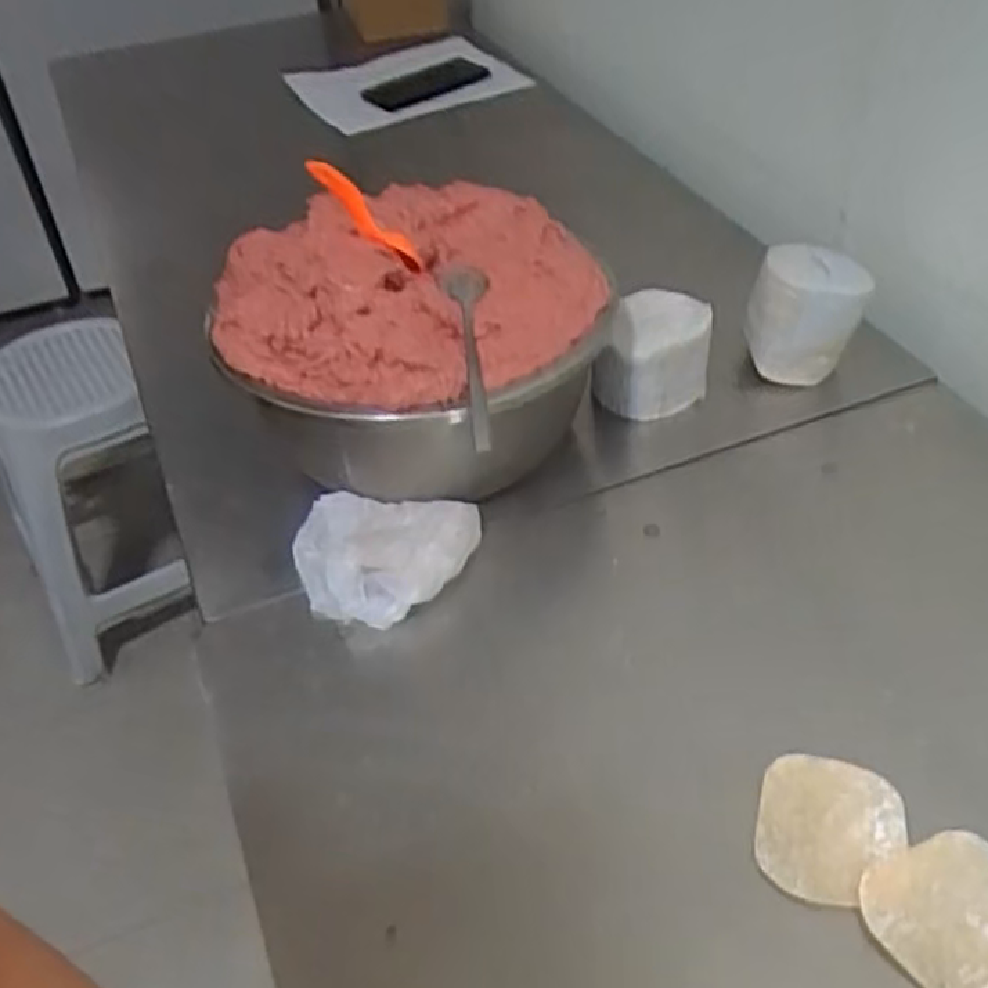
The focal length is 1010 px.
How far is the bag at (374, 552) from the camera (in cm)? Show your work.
Opposite edges: (292, 545), (478, 545)
Actual size across the line of sight ≈ 12.4 cm
Apparent size = 478 - 292 = 186 px
Distance = focal length * actual size / apparent size = 1010 * 12.4 / 186 = 67.3 cm
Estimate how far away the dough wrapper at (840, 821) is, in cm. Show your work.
Opposite edges: (754, 831), (908, 831)
Actual size across the line of sight ≈ 8.1 cm
Apparent size = 908 - 754 = 154 px
Distance = focal length * actual size / apparent size = 1010 * 8.1 / 154 = 53.1 cm
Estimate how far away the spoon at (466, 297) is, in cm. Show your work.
Opposite edges: (449, 264), (490, 451)
Actual size across the line of sight ≈ 12.4 cm
Apparent size = sqrt((490 - 449)^2 + (451 - 264)^2) = 191 px
Distance = focal length * actual size / apparent size = 1010 * 12.4 / 191 = 65.6 cm
